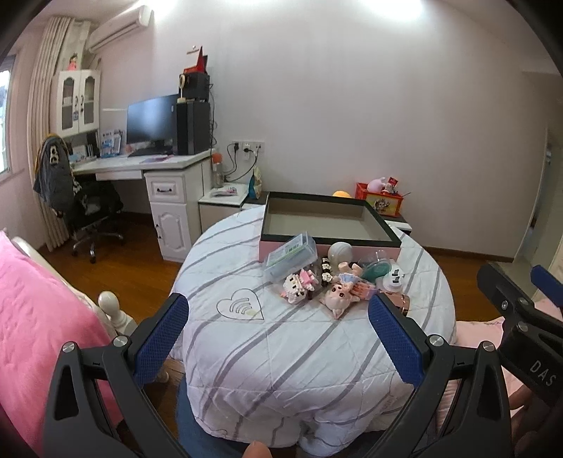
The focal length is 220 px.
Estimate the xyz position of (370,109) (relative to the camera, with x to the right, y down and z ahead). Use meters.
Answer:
(0.685, -0.891, 1.288)

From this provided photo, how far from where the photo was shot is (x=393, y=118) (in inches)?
50.55

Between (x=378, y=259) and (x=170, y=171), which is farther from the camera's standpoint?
(x=170, y=171)

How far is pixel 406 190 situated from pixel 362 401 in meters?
1.738

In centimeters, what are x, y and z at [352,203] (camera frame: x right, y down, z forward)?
(21.4, -8.1, 58.4)

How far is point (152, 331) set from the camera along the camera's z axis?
0.071 meters

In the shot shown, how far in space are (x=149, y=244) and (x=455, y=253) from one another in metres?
2.986

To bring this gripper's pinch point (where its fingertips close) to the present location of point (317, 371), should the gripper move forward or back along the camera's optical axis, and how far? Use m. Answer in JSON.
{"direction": "forward", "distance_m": 0.083}

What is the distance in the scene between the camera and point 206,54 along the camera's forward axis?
1196mm

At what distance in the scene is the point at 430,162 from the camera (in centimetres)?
138.1

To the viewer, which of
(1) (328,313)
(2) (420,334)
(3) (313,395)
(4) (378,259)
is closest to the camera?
(2) (420,334)

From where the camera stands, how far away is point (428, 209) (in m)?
1.569

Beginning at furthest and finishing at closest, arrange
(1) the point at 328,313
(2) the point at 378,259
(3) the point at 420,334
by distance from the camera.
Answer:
(2) the point at 378,259 → (1) the point at 328,313 → (3) the point at 420,334

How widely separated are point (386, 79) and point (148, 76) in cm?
195.4

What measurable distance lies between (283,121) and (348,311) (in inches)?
57.04

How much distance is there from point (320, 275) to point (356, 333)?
104 millimetres

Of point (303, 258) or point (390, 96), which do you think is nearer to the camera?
point (303, 258)

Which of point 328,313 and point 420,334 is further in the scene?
point 328,313

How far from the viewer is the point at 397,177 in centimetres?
149.4

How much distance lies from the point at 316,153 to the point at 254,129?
49.4 centimetres

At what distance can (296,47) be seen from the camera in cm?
112.9

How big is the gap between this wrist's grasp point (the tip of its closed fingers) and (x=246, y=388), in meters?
0.178

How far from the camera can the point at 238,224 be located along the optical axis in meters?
0.521

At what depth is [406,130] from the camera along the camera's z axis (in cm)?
130.8

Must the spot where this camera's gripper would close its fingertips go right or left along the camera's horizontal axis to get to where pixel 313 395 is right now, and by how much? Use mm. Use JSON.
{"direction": "right", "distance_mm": 43}

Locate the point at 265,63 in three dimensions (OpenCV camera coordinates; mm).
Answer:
(-77, -1211, 1216)

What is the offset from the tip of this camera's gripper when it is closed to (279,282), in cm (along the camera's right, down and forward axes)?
(0.5, 4.8, 22.3)
